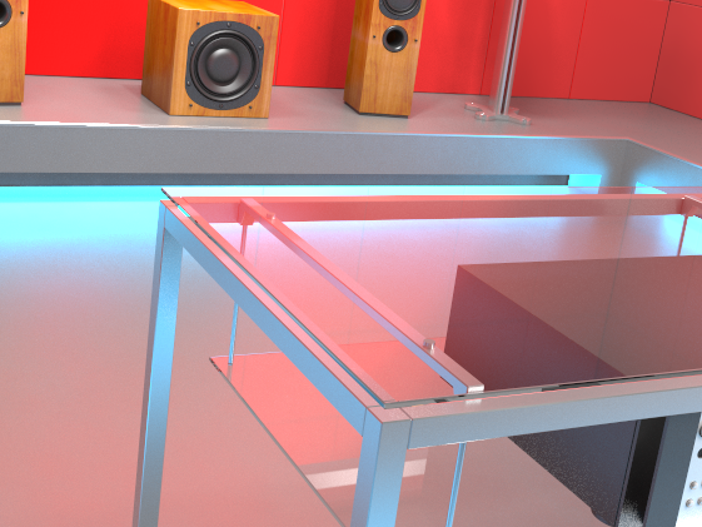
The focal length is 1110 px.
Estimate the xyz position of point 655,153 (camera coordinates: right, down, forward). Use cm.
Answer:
(117, -42, 425)

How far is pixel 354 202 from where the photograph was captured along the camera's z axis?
1.30 meters

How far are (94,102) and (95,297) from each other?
3.94 ft

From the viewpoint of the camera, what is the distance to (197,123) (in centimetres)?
365

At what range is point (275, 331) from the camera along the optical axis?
97 cm

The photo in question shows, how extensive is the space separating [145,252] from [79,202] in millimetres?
488

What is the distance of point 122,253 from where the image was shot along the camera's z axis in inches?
122

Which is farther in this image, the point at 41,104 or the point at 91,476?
the point at 41,104

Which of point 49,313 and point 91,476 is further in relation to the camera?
point 49,313

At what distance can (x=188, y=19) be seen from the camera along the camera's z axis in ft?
11.9

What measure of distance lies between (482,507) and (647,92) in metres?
4.61

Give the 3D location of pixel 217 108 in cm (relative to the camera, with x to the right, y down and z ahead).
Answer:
(-46, -53, 377)

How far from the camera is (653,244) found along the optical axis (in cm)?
129

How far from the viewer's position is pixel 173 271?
1.27 metres

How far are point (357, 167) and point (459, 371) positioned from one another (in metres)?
3.05

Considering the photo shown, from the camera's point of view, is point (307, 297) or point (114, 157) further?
point (114, 157)

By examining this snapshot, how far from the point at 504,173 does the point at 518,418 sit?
3379 mm

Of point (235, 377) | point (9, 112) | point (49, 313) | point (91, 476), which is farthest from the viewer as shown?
point (9, 112)

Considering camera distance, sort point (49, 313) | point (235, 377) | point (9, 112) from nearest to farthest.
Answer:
point (235, 377) < point (49, 313) < point (9, 112)

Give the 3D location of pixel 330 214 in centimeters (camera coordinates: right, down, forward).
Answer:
(-2, -5, 124)

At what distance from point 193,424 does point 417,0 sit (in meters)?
2.31

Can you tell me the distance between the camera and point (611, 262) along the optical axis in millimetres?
1198

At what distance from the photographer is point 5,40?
3.46 meters
